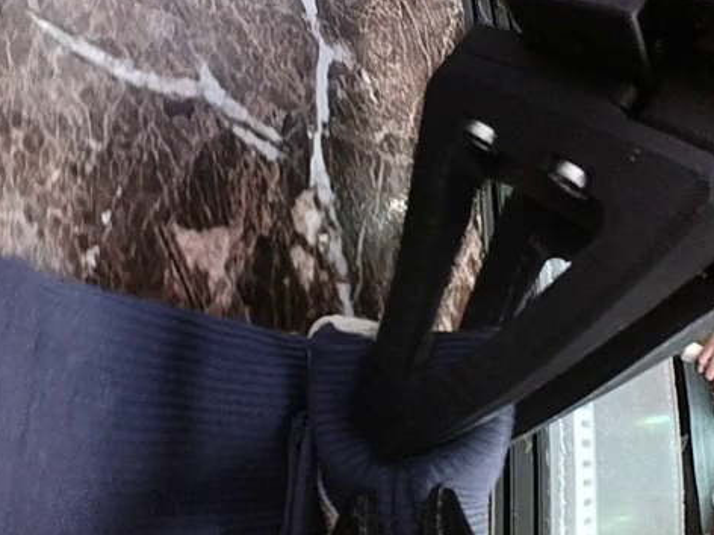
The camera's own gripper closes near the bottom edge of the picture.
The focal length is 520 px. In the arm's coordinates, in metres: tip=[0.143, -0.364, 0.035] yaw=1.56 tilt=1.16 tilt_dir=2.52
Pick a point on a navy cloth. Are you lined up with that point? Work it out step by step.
Navy cloth: pixel (118, 448)
Where the gripper would land if lowered vertically: (308, 504)
Error right in the image ≈ -0.052 m
Error up in the image ≈ 0.009 m
Image right, in the arm's axes = (cos(yaw), sin(yaw)) = (cos(1.56), sin(1.56)) = (0.011, 1.000)
Image up, in the arm's axes = (-sin(yaw), cos(yaw)) = (-1.000, 0.011)
Move = error right · image right + error up · image up = -0.052 · (0.011, 1.000) + 0.009 · (-1.000, 0.011) = (-0.010, -0.052) m
New position = tip + move = (0.143, -0.364) + (-0.010, -0.052) = (0.133, -0.416) m
Length of the move = √((-0.010)² + (-0.052)²) = 0.053 m
Lined up (within 0.02 m)? 0.053 ≥ 0.02, so no
